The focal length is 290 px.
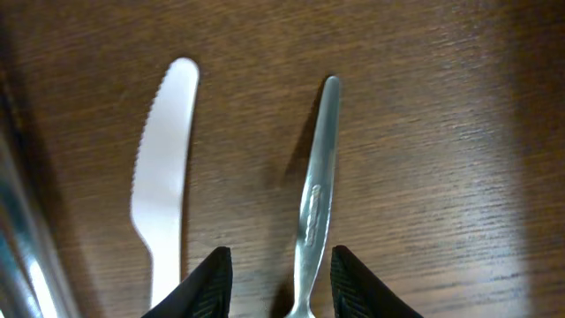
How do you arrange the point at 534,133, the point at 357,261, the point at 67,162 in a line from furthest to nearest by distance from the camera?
the point at 67,162 > the point at 534,133 > the point at 357,261

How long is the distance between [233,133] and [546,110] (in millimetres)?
113

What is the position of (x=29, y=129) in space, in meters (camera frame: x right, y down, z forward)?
(-0.109, -0.013, 0.122)

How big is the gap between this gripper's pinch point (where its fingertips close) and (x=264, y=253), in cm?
3.1

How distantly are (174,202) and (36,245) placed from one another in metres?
0.070

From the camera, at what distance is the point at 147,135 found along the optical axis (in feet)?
0.377

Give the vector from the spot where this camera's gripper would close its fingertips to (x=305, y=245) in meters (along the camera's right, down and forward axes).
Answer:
(0.010, 0.001, 0.022)

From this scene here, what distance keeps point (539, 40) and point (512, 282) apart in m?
0.093

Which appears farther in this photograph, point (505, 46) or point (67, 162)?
point (67, 162)

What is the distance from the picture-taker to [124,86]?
11.3 centimetres

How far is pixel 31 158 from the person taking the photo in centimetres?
12.5

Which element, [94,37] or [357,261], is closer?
[357,261]

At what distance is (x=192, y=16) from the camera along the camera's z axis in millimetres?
104

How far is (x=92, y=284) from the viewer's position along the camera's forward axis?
5.48 inches

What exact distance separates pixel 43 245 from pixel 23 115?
6.0 cm

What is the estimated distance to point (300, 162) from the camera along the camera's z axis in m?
0.113

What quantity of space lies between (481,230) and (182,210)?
0.123 meters

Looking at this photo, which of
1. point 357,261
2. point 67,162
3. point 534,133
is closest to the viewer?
point 357,261

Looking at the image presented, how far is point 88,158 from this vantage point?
12.2 centimetres

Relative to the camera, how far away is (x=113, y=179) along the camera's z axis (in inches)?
4.85

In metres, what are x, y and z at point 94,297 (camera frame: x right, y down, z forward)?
(-0.094, 0.068, 0.141)

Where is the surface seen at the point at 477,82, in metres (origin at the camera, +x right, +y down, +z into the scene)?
(0.068, -0.027, 0.099)

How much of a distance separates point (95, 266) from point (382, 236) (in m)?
0.134

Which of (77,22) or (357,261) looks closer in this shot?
(357,261)

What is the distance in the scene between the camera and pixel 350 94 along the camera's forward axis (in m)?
0.105

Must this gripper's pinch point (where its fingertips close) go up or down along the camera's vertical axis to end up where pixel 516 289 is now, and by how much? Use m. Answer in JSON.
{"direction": "down", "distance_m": 0.020}

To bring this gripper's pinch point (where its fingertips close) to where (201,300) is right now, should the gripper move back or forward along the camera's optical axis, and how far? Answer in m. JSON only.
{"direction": "back", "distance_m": 0.031}
